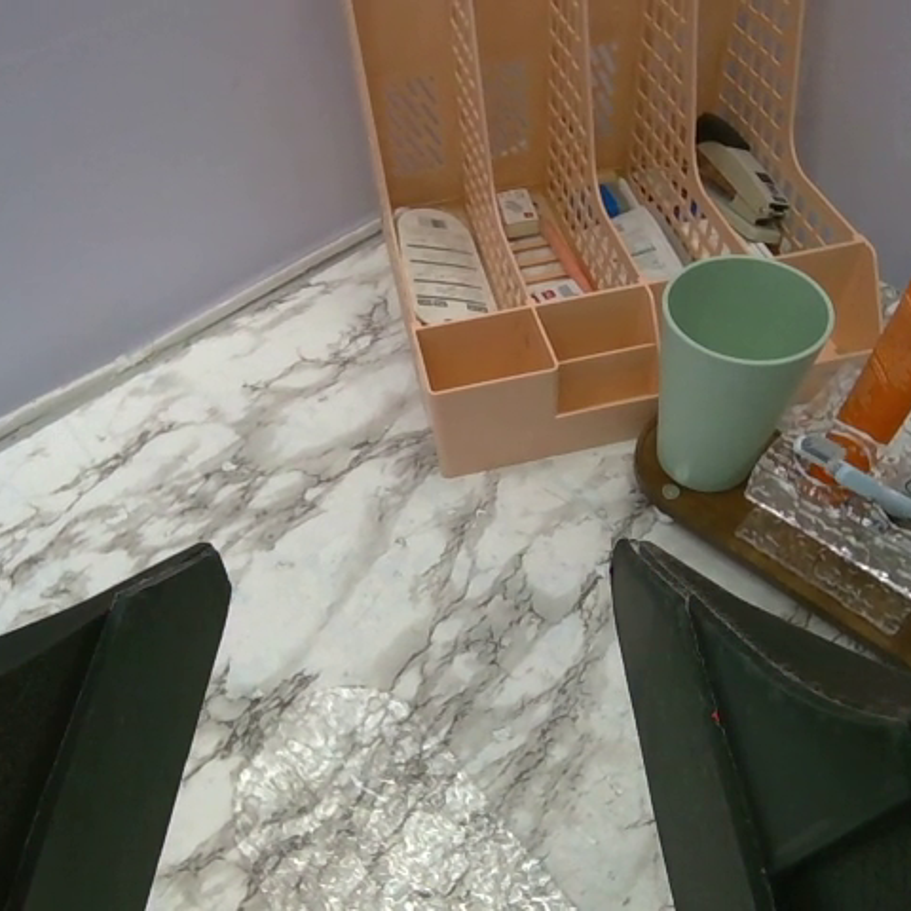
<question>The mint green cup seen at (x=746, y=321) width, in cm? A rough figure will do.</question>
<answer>That'd be about 8 centimeters.</answer>
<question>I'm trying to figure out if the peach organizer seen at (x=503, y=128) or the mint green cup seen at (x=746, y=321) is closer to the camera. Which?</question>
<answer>The mint green cup is closer.</answer>
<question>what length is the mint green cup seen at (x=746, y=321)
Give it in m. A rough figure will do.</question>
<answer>It measures roughly 0.14 meters.</answer>
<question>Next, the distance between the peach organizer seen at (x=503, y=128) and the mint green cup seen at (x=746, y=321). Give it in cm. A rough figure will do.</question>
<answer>Estimated: 34 centimeters.</answer>
